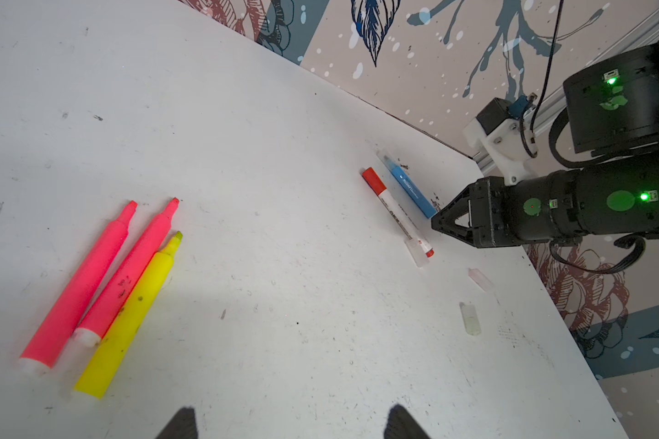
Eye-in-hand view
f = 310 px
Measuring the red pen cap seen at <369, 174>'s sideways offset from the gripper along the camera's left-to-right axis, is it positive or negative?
Positive
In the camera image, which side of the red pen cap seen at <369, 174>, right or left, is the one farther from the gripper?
Right
